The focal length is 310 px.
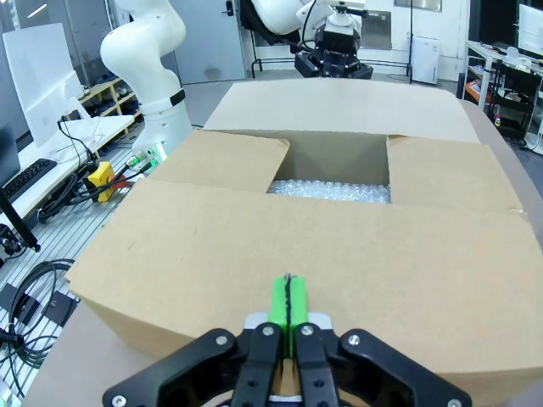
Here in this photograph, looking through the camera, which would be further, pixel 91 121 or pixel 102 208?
pixel 91 121

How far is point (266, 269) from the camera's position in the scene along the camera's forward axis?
0.18 meters

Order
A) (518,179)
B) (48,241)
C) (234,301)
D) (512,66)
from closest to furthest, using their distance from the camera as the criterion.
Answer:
(234,301)
(518,179)
(48,241)
(512,66)

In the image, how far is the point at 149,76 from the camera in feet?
1.90

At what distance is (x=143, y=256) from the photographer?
199 millimetres

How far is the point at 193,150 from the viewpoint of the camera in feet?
1.16

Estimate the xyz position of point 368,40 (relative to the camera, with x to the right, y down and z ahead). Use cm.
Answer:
(112.5, -206.5, 320.2)

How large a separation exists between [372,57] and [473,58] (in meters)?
1.33

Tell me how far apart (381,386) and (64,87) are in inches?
45.80

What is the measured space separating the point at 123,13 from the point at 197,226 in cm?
367.2

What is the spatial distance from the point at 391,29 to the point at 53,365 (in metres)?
3.97

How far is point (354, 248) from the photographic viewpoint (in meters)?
0.19

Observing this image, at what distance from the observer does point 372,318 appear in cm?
15.3

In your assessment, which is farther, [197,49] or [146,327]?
[197,49]

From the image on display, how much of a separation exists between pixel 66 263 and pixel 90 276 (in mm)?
472

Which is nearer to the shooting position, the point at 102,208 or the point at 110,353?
the point at 110,353

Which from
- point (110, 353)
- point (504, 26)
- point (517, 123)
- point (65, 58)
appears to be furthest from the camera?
point (504, 26)

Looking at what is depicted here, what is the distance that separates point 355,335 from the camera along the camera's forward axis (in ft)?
0.32

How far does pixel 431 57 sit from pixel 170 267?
12.177ft

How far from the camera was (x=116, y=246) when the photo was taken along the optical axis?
20.7cm

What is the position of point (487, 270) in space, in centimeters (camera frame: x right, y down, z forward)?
(13.8, 3.9, 16.4)

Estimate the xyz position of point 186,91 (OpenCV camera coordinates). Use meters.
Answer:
(-1.152, -1.524, 3.626)

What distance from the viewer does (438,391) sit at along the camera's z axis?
68 mm
